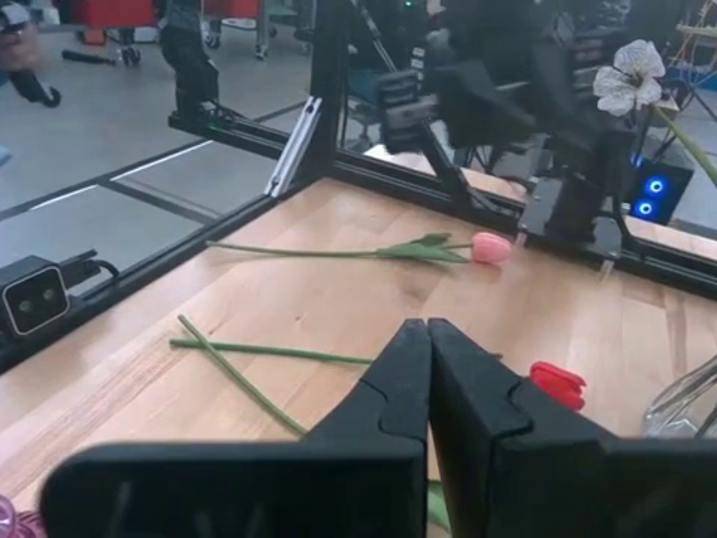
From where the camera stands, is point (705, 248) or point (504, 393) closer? The nearer one is point (504, 393).
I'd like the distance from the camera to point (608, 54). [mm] Estimated at 349 millimeters.
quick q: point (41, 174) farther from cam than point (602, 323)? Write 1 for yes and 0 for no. 1
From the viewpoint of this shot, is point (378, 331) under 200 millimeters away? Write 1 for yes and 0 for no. 0
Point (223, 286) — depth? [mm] Roughly 470 millimeters.
